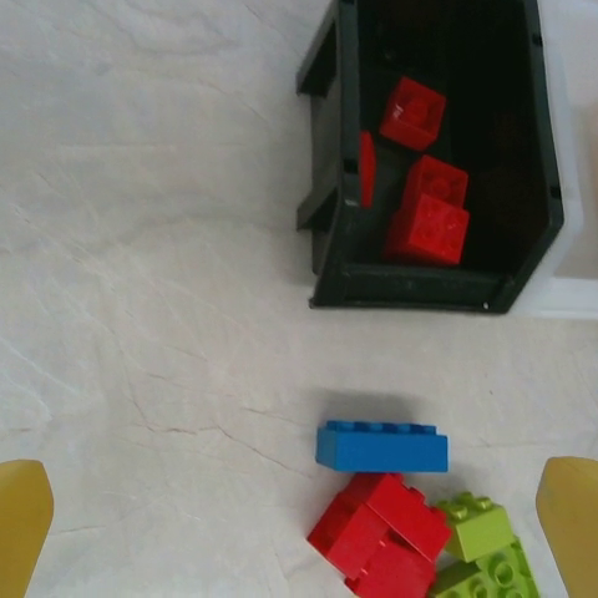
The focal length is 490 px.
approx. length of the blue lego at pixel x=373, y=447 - 69 mm
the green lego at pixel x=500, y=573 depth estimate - 276 mm
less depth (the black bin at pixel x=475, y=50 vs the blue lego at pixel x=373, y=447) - the blue lego
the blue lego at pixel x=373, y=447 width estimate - 25 mm
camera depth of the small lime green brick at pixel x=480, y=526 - 255 mm
